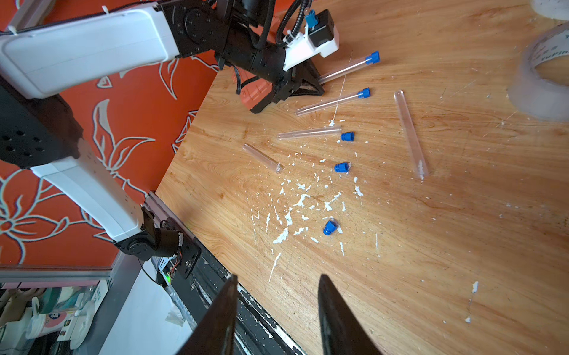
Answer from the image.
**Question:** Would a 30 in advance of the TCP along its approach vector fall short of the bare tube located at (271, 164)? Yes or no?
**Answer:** No

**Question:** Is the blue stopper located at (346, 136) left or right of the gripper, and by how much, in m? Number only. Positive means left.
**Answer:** -0.121

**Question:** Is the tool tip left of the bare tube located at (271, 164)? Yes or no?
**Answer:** No

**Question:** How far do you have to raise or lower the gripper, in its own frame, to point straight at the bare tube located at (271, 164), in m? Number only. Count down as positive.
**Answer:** 0.098

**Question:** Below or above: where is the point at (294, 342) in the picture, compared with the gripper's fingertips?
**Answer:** Below

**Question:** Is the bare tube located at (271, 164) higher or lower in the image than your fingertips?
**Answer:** Higher

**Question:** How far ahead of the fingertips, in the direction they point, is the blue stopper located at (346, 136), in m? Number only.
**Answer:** 0.290

